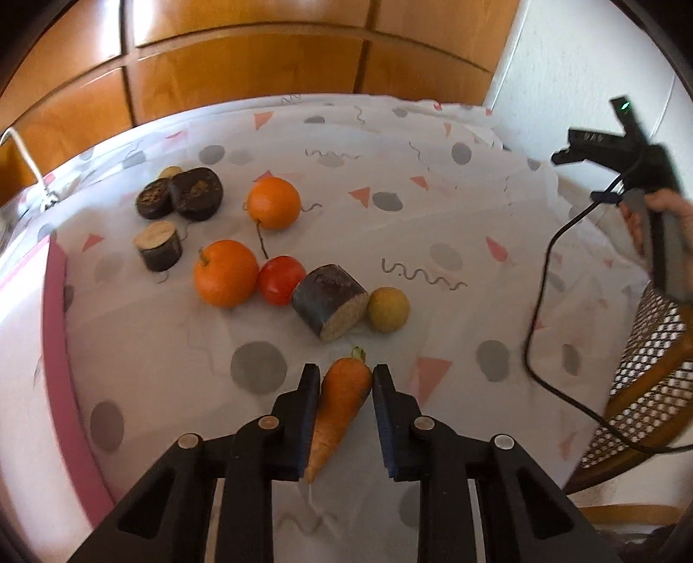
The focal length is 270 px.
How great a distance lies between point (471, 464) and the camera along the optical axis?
5.9 centimetres

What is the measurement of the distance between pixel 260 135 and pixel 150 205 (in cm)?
16.2

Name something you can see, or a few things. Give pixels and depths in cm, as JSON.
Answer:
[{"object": "white cloth", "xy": [433, 225], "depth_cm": 22.9}, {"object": "shorter dark stump", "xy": [158, 245], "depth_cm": 14.2}]

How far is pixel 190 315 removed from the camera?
0.471 ft

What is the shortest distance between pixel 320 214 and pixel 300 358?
0.414 feet

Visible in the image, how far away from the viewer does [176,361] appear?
0.126 metres

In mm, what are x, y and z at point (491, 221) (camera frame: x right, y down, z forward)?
(164, -89, 255)

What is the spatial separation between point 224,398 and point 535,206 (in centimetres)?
44.5

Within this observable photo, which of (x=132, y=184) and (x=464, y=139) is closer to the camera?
(x=132, y=184)

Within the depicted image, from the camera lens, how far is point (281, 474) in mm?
62

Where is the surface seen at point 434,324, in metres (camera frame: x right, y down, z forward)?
(0.059, 0.015, 0.167)

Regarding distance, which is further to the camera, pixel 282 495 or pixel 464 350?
pixel 464 350

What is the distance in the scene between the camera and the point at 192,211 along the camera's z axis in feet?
0.587

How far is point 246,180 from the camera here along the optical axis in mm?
230

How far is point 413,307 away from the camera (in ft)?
0.567

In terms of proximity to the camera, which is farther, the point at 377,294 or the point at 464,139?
the point at 464,139

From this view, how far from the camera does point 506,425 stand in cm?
13.0

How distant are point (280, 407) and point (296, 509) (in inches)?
2.38
